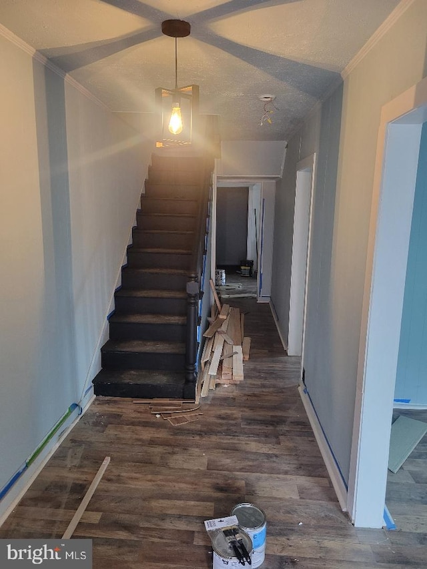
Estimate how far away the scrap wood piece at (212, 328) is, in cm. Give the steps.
Edge pixels: (222, 318), (205, 337)
Real size ≈ 29.3 cm
Size in the image = √((222 - 205)² + (337 - 318)²) = 25 px
Focal length ≈ 410 px
Distance from the camera = focal length × real size / size in the image = 410 × 29.3 / 25 = 480.5 cm
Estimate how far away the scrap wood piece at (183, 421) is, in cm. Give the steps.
Edge pixels: (166, 420), (200, 416)
Real size ≈ 26.1 cm
Size in the image = √((200 - 166)² + (420 - 416)²) = 34 px
Distance from the camera = focal length × real size / size in the image = 410 × 26.1 / 34 = 314.7 cm
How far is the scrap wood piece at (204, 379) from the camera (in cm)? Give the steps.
Edge pixels: (207, 366), (204, 397)
Real size ≈ 28.1 cm
Size in the image = √((207 - 204)² + (397 - 366)²) = 31 px
Distance from the camera = focal length × real size / size in the image = 410 × 28.1 / 31 = 371.6 cm
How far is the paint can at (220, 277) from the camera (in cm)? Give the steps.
Edge pixels: (220, 269), (220, 286)
Real size ≈ 36.5 cm
Size in the image = 286 - 269 = 17 px
Distance from the camera = focal length × real size / size in the image = 410 × 36.5 / 17 = 880.3 cm
